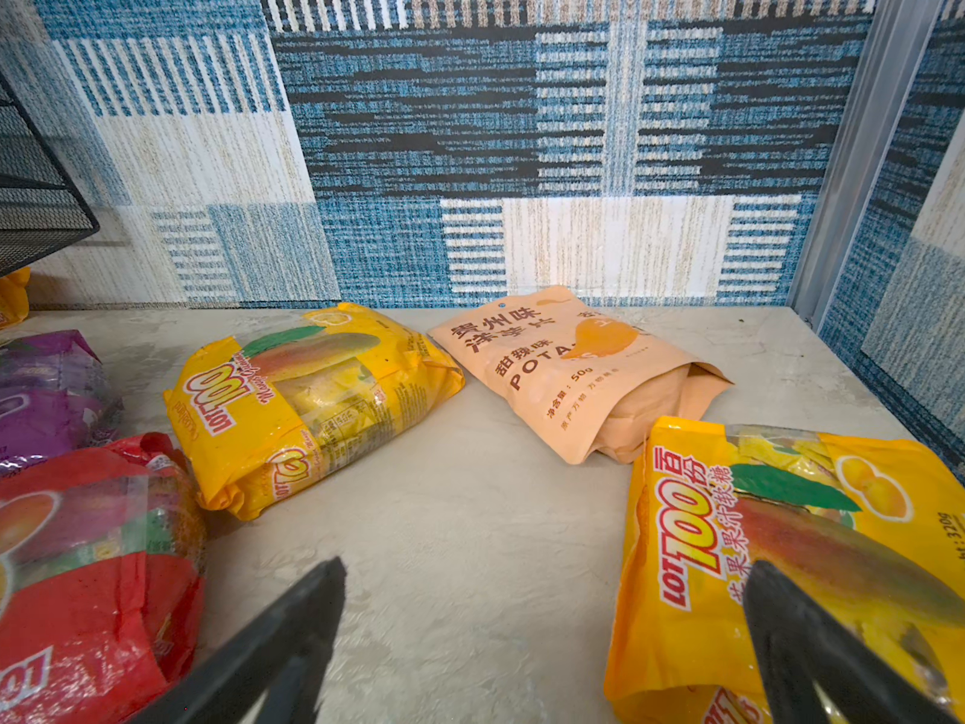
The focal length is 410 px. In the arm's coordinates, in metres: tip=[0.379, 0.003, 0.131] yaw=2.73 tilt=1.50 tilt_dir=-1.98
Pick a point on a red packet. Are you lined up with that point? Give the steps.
Red packet: pixel (78, 584)
Spot straight below the gripper: below the image
Error right in the image ≈ -0.185 m
Error up in the image ≈ 0.042 m
Image right, in the arm's axes = (cos(yaw), sin(yaw)) = (cos(2.73), sin(2.73)) = (-0.916, 0.400)
Image up, in the arm's axes = (-sin(yaw), cos(yaw)) = (-0.400, -0.916)
Move = error right · image right + error up · image up = -0.185 · (-0.916, 0.400) + 0.042 · (-0.400, -0.916) = (0.153, -0.112) m
Goal = tip + move = (0.379, 0.003) + (0.153, -0.112) = (0.532, -0.109) m
Distance to move = √(0.153² + (-0.112)²) = 0.190 m
Lined up (within 0.02 m)? 0.190 ≥ 0.02, so no
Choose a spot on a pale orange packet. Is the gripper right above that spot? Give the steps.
Pale orange packet: pixel (573, 370)
Spot straight below the gripper: below the image
Error right in the image ≈ 0.022 m
Error up in the image ≈ 0.175 m
Image right, in the arm's axes = (cos(yaw), sin(yaw)) = (cos(2.73), sin(2.73)) = (-0.916, 0.400)
Image up, in the arm's axes = (-sin(yaw), cos(yaw)) = (-0.400, -0.916)
Move = error right · image right + error up · image up = 0.022 · (-0.916, 0.400) + 0.175 · (-0.400, -0.916) = (-0.090, -0.151) m
Goal = tip + move = (0.379, 0.003) + (-0.090, -0.151) = (0.289, -0.148) m
Distance to move = √((-0.090)² + (-0.151)²) = 0.176 m
Lined up (within 0.02 m)? 0.176 ≥ 0.02, so no
